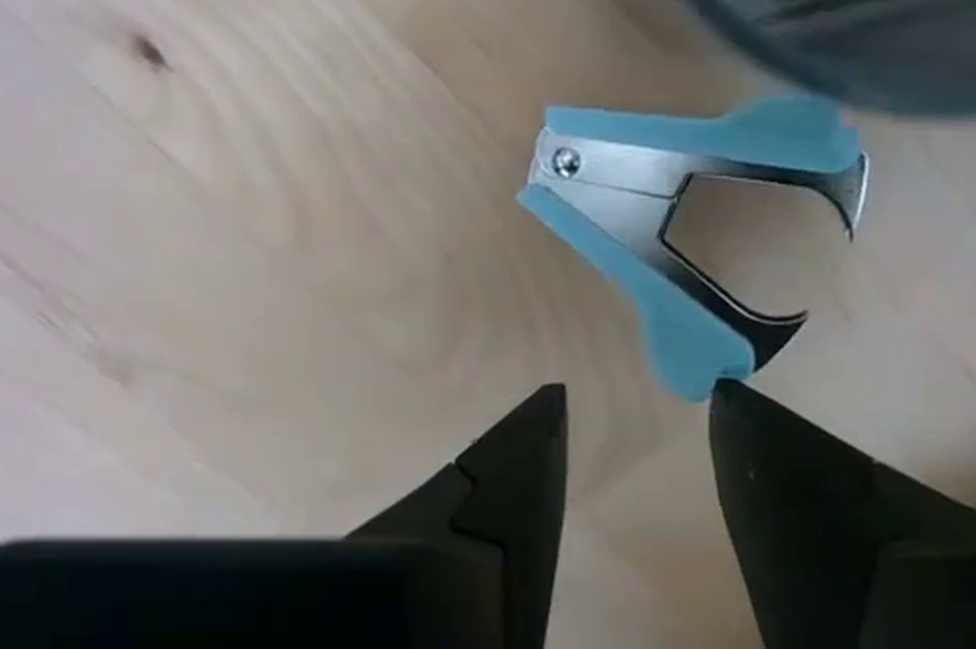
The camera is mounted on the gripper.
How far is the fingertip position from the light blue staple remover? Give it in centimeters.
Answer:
approx 4.2 centimetres
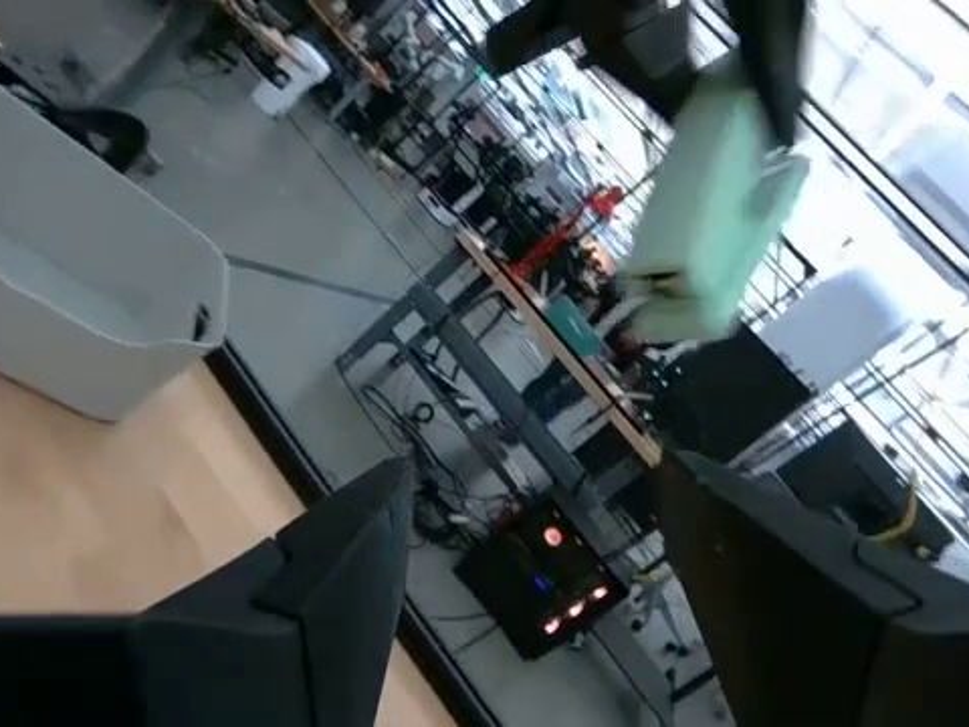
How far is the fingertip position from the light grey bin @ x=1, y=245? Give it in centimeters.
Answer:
approx 44.8 centimetres
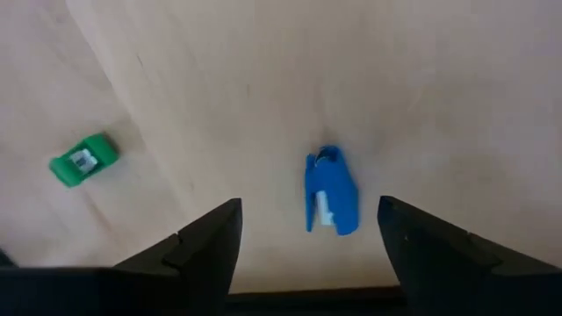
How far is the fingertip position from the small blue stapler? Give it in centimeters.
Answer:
approx 1.8 centimetres
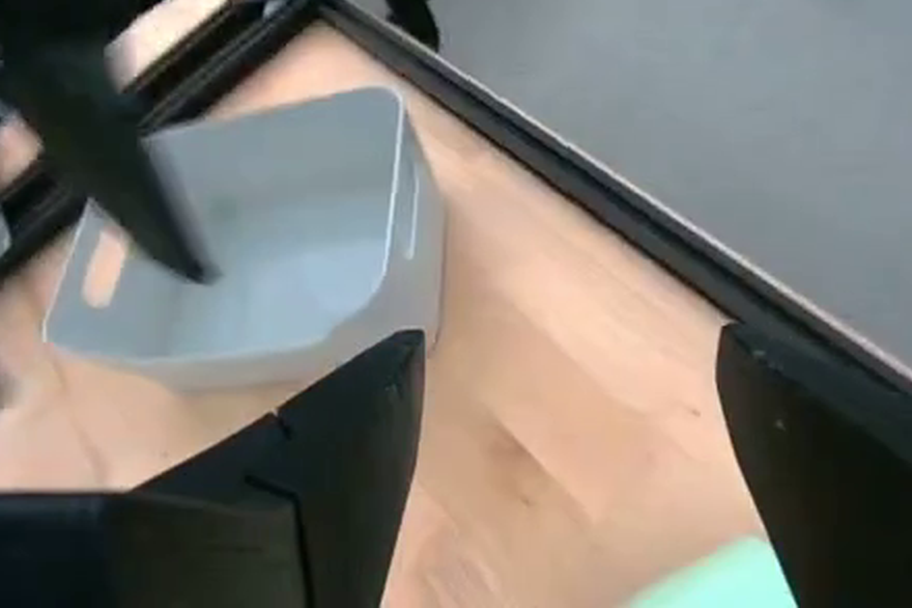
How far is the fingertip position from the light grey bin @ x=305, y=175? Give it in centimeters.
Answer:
approx 34.1 centimetres
